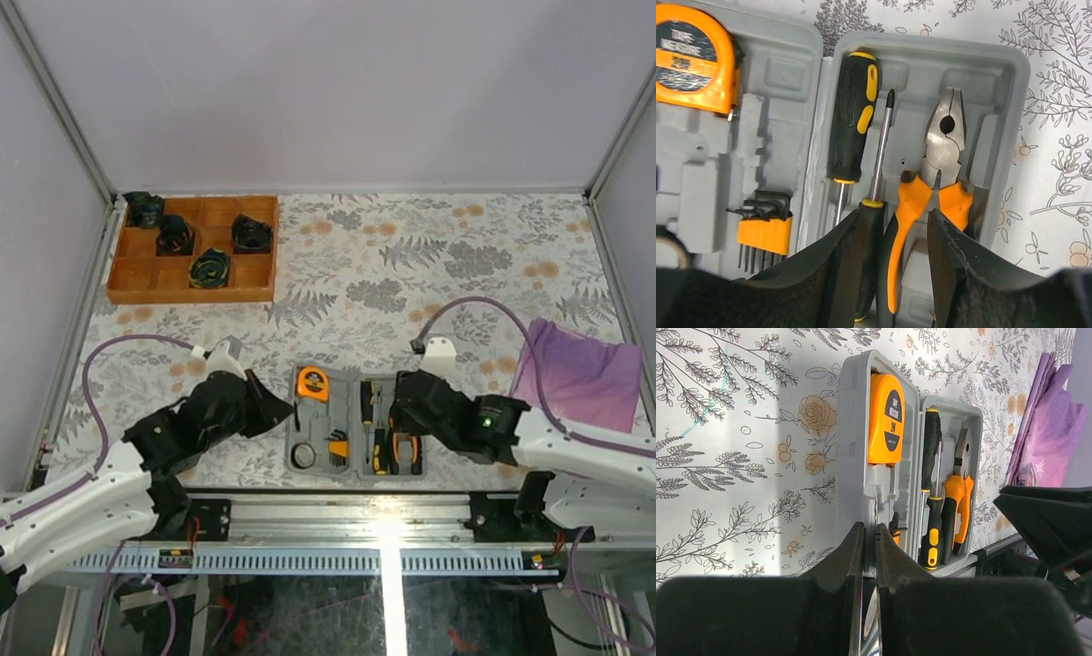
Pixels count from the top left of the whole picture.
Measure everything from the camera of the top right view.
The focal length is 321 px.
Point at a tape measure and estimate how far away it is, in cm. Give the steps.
Pixel: (685, 56)
Edges: (680, 105), (689, 7)
Span in the image = √((689 - 680)² + (105 - 7)²) = 98 px
Actual span ≈ 5.6 cm
Distance = focal length · actual span / span in the image = 321 · 5.6 / 98 = 18.3 cm
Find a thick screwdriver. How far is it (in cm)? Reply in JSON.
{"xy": [851, 116], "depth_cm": 20.2}
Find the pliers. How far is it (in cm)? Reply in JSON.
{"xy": [944, 137], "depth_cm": 19.2}
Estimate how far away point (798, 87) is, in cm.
21.9
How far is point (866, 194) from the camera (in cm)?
21.9
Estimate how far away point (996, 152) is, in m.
0.190
